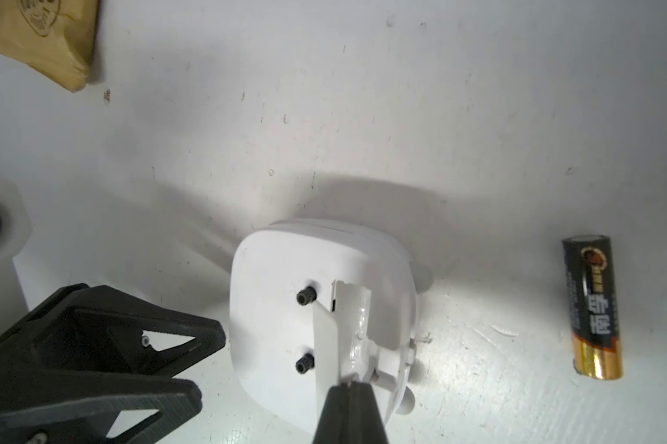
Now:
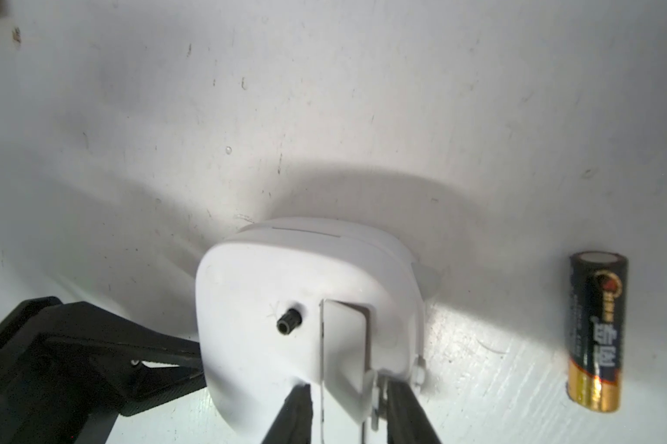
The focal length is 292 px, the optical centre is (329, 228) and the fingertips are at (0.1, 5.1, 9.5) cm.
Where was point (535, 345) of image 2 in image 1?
[542, 326]
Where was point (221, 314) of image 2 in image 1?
[251, 289]
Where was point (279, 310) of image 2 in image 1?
[298, 287]
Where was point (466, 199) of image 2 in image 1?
[469, 198]
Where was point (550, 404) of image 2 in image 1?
[562, 383]
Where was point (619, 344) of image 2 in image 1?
[612, 313]
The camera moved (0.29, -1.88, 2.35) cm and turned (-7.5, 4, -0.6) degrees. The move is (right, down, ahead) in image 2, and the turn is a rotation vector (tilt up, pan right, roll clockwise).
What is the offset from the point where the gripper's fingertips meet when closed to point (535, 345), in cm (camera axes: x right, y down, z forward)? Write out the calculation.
In image 1: (542, 326)
Lens distortion: small
With the camera's turn undone = (542, 326) rotated by (7.5, -4, 0.6) degrees = (505, 284)
Disparity in y = 284 - 345 = -61 px
Pixels from centre = 284 - 228 = 56 px
Depth = (focal length · move down - pixels from centre · move ahead) / disparity = (292 · (-1.88) - 56 · 2.35) / (-61) = (-548.96 - 131.6) / (-61) = -680.56 / (-61) = 11.2 cm
Right of the camera ≈ 7.8 cm
Down from the camera ≈ 4.2 cm
Offset = (right, down, depth) - fingertips = (7.8, 4.2, 11.2) - (0.1, 5.1, 9.5) = (7.7, -0.9, 1.7) cm
Would closing now pinch that exact spot? no
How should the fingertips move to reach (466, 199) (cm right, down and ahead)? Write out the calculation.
In image 1: (469, 198)
Lens distortion: small
With the camera's turn undone = (469, 198) rotated by (7.5, -4, 0.6) degrees = (448, 162)
Disparity in y = 162 - 199 = -37 px
Pixels from centre = 162 - 228 = -66 px
Depth = (focal length · move down - pixels from centre · move ahead) / disparity = (292 · (-1.88) - (-66) · 2.35) / (-37) = (-548.96 - (-155.1)) / (-37) = -393.86 / (-37) = 10.6 cm
Right of the camera = (x - centre x) · depth / focal length = (466 - 329) · 10.6 / 292 = 5.0 cm
Down from the camera = (y - centre y) · depth / focal length = (199 - 228) · 10.6 / 292 = -1.1 cm
Offset = (right, down, depth) - fingertips = (5.0, -1.1, 10.6) - (0.1, 5.1, 9.5) = (4.9, -6.2, 1.1) cm
Would closing now pinch that exact spot? no
